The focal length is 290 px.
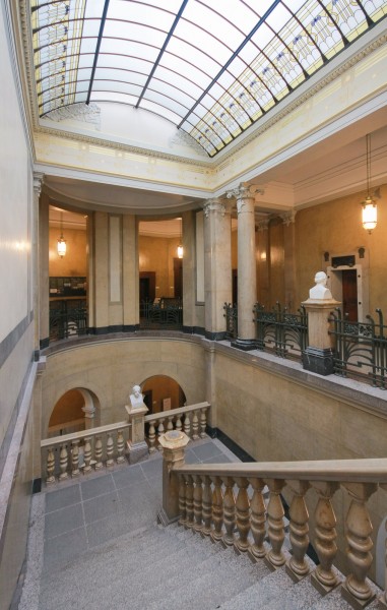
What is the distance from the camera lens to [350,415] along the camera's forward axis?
163 inches

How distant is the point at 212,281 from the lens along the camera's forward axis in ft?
26.3

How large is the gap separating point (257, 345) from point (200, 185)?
4.52 meters

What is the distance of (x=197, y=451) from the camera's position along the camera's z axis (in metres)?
6.89

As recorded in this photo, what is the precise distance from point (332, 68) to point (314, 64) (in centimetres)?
38

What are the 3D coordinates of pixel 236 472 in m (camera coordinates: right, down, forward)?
(0.34, 1.35, 2.33)

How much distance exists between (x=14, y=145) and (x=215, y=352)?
616cm

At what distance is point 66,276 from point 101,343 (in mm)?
6745

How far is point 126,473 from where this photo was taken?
5.93m

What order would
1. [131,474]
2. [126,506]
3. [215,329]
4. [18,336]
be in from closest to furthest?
[18,336]
[126,506]
[131,474]
[215,329]

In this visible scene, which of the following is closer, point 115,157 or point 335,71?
point 335,71

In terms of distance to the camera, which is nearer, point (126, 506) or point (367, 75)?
point (367, 75)

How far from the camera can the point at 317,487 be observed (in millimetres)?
1680

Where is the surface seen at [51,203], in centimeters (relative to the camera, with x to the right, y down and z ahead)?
(-407, -289, 826)

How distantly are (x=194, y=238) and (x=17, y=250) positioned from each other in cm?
651

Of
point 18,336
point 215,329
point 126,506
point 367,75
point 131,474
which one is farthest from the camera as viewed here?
point 215,329

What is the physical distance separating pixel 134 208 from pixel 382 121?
7.13 m

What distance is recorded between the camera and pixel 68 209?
8750 mm

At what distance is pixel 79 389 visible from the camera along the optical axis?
28.8 feet

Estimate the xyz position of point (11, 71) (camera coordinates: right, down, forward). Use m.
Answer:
(-1.78, -2.29, 2.83)

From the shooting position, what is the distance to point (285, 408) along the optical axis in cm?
535

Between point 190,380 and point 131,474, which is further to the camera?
point 190,380

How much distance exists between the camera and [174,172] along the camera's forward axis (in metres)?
7.54
